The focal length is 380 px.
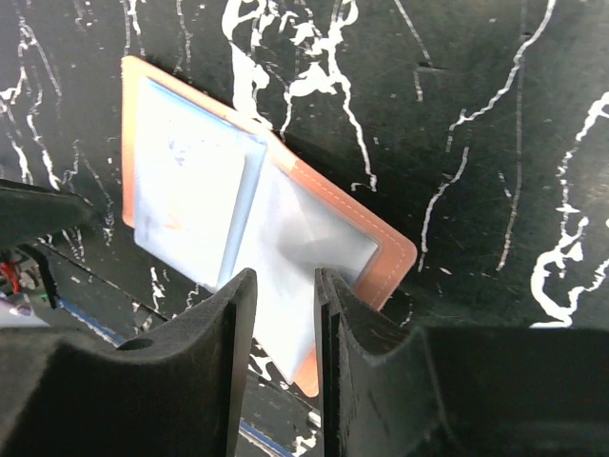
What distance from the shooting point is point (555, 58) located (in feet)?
0.34

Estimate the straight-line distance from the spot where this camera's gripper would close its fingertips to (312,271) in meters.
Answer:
0.02

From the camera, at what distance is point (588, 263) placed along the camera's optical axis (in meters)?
0.12

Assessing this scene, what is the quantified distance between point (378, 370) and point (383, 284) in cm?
10.7

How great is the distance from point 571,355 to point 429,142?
107mm

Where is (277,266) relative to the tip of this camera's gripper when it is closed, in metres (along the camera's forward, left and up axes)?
(0.026, 0.005, 0.001)

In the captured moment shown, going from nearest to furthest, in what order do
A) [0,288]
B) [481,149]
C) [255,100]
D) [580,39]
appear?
1. [580,39]
2. [481,149]
3. [255,100]
4. [0,288]

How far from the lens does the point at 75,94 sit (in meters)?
0.21

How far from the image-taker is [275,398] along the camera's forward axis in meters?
0.26

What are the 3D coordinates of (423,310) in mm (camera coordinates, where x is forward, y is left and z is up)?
(162, -52, -34)

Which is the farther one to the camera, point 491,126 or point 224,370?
point 491,126

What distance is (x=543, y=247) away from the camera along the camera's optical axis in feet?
0.42

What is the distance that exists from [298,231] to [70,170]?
0.18 metres

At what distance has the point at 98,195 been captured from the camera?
0.802ft

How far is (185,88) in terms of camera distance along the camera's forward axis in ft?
0.54

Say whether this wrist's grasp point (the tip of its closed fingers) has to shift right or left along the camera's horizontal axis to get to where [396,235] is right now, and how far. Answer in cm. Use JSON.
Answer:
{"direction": "right", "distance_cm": 4.3}

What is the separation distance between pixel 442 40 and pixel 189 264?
159mm

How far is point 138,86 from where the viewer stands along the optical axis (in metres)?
0.17

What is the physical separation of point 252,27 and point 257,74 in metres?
0.02

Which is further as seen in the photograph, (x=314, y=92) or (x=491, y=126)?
(x=314, y=92)

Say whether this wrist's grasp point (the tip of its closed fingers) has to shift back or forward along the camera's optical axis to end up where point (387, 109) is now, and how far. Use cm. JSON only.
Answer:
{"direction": "back", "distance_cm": 1.8}

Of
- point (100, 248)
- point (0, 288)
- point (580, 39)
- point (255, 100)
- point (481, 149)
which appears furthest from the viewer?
point (0, 288)

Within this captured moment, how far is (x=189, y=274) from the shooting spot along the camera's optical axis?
21.0 centimetres

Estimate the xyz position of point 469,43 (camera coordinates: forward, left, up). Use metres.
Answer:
(0.111, -0.049, 0.057)

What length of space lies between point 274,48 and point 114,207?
0.524 ft

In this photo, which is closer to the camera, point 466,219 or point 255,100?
point 466,219

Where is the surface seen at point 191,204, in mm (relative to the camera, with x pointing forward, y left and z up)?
(181, 55, 13)
